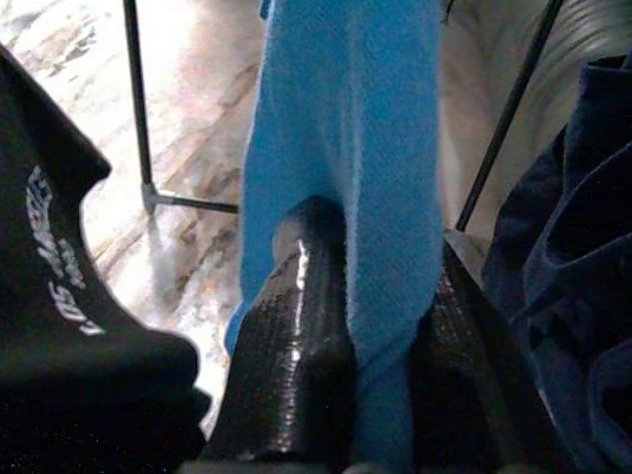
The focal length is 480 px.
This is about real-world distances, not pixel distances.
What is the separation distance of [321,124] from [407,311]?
0.131ft

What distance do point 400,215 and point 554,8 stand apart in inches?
25.35

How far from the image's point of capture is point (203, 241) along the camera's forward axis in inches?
34.03

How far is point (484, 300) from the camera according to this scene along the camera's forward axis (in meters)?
0.07

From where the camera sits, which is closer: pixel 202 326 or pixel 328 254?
pixel 328 254

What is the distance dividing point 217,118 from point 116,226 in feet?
1.00

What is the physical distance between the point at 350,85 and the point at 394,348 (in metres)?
0.04

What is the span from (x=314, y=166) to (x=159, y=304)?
77.4cm

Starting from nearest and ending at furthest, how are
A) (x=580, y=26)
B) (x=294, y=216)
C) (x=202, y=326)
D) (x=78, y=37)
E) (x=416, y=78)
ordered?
(x=416, y=78), (x=294, y=216), (x=580, y=26), (x=202, y=326), (x=78, y=37)

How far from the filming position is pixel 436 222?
5.9 cm

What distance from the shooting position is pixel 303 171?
97mm

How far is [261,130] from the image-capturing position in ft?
0.34

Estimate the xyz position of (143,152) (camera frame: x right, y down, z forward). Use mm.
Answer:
(-298, -146, 823)

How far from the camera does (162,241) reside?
0.86 metres

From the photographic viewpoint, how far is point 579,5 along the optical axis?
1.941ft

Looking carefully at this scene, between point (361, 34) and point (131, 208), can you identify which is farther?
point (131, 208)

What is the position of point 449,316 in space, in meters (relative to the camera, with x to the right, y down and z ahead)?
(0.017, 0.010, 0.061)

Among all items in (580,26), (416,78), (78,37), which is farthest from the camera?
(78,37)

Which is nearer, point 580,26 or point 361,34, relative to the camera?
point 361,34

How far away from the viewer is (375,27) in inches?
2.32

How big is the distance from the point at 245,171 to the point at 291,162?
2.0 cm

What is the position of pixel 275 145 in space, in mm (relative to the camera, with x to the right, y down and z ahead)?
(-9, -19, 100)

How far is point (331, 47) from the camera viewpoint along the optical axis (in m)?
0.07
